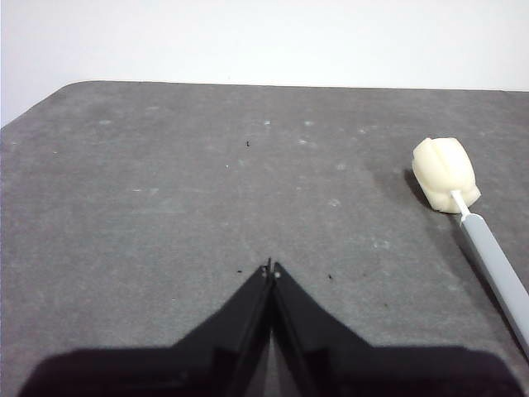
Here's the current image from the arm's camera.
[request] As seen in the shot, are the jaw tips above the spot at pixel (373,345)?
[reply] Yes
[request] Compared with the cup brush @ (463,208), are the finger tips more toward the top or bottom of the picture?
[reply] Bottom
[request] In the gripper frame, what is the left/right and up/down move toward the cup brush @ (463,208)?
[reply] 17.7 cm to the right, 5.8 cm down
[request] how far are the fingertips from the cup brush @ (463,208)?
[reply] Around 27.9 cm
